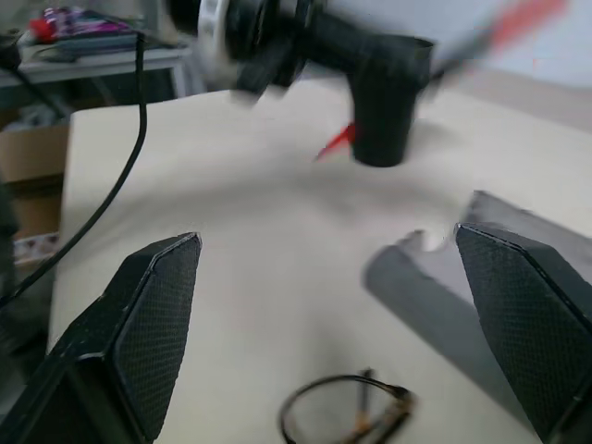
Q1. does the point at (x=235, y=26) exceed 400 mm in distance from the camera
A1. No

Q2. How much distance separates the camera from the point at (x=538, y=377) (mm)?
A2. 67

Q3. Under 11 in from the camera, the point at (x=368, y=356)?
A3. Yes

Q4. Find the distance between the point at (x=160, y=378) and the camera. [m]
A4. 0.071

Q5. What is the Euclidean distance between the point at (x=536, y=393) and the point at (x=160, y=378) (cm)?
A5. 7.2

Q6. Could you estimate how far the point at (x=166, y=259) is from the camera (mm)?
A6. 76

